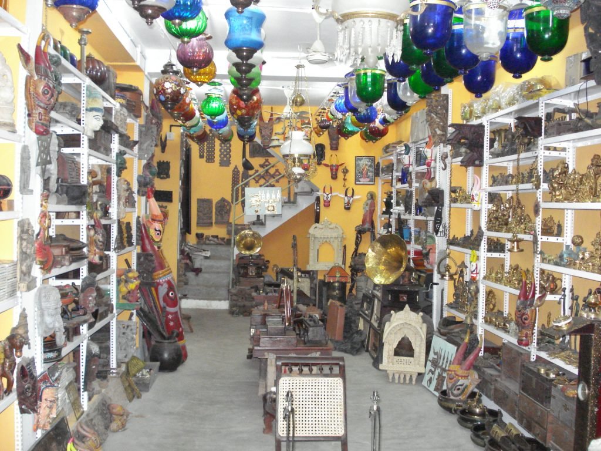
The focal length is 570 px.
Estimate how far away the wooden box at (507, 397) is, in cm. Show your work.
Opposite edges: (501, 376), (515, 419)
Physical size ≈ 37.1 cm
Size in the image = √((515 - 501)² + (419 - 376)²) = 45 px
Distance from the camera = focal length × physical size / size in the image = 570 × 37.1 / 45 = 469.9 cm
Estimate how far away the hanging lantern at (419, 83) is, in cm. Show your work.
Opposite edges: (412, 74), (426, 96)
Physical size ≈ 17.6 cm
Size in the image = √((426 - 412)² + (96 - 74)²) = 26 px
Distance from the camera = focal length × physical size / size in the image = 570 × 17.6 / 26 = 385.8 cm
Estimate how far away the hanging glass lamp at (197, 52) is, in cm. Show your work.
Opposite edges: (176, 52), (213, 52)
Physical size ≈ 24.1 cm
Size in the image = 213 - 176 = 37 px
Distance from the camera = focal length × physical size / size in the image = 570 × 24.1 / 37 = 371.3 cm
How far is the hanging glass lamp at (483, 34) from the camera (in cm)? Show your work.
Opposite edges: (482, 1), (482, 60)
Physical size ≈ 26.4 cm
Size in the image = 60 - 1 = 59 px
Distance from the camera = focal length × physical size / size in the image = 570 × 26.4 / 59 = 255.1 cm
